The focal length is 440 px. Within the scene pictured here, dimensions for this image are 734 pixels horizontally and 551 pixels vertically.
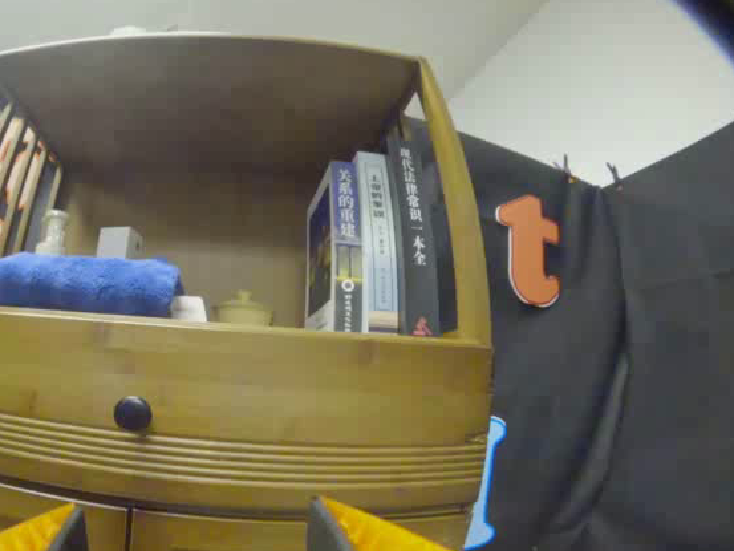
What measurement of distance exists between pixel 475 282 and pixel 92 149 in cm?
67.9

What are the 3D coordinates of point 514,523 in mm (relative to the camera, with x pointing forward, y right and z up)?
(687, 354, -510)

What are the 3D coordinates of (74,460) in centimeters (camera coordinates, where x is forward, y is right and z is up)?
(20.8, -18.7, -14.2)

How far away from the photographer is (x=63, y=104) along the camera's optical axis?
498 millimetres

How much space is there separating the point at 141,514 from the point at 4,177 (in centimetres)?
56.0

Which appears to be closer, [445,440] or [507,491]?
[445,440]

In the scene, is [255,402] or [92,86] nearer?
[255,402]

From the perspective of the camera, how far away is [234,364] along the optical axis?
0.27 meters

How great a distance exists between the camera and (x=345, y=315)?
17.55 inches

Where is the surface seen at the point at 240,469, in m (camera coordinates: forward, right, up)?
(0.247, -0.076, -0.147)

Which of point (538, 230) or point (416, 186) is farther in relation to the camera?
point (538, 230)

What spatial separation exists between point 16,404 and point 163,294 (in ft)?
0.50

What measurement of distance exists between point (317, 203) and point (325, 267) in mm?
137

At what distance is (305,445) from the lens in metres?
0.27

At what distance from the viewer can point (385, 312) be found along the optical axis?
44.5 cm

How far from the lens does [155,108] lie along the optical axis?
1.838ft

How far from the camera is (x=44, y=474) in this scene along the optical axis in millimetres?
195

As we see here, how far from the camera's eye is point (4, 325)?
22.3 cm

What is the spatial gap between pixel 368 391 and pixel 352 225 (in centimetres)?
25.1

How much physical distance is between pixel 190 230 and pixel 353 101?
1.211ft

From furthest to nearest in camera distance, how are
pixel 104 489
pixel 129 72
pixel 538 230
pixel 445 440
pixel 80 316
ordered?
1. pixel 538 230
2. pixel 129 72
3. pixel 445 440
4. pixel 80 316
5. pixel 104 489

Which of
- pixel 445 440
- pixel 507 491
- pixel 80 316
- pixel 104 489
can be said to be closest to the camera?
pixel 104 489

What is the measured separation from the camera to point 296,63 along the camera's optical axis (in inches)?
20.34
